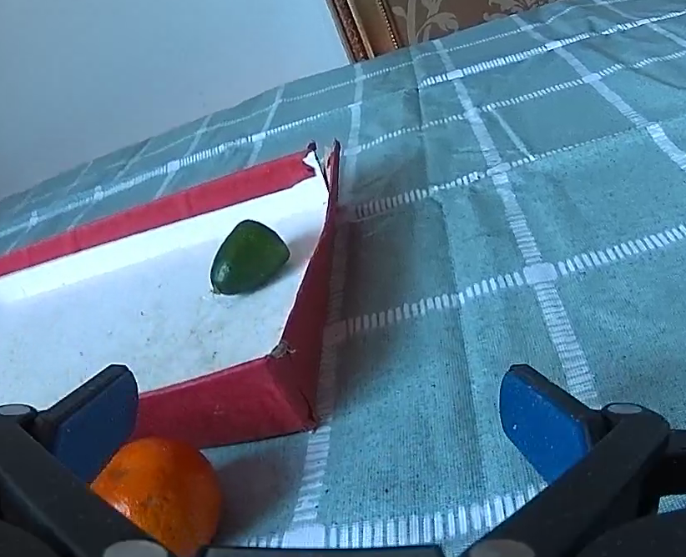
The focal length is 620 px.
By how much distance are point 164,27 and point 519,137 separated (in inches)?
27.03

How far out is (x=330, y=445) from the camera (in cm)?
20.4

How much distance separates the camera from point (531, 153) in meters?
0.33

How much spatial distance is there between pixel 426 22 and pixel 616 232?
72.1 cm

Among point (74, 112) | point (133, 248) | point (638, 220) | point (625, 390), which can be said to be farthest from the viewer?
point (74, 112)

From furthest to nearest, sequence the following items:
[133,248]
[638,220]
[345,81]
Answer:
[345,81]
[133,248]
[638,220]

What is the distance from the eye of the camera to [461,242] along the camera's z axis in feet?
0.92

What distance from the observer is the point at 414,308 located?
252mm

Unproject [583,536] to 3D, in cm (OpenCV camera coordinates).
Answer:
(2.8, 3.0, 6.4)

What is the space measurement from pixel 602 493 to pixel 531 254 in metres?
0.19

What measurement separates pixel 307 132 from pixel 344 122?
3.6cm

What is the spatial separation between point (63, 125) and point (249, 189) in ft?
2.21

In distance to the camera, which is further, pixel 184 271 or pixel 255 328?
pixel 184 271

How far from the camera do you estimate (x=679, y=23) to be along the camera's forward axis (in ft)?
1.41

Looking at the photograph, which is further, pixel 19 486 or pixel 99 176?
pixel 99 176

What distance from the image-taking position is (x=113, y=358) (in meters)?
0.30

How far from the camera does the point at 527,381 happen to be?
4.97 inches

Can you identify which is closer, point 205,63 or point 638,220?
point 638,220

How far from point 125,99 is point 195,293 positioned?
68.0 centimetres

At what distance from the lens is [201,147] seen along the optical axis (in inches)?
23.51

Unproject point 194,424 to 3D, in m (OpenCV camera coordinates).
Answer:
(-0.052, 0.052, 0.211)

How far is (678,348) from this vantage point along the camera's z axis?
0.18m

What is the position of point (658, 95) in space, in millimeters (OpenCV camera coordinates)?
(195, -108, 336)
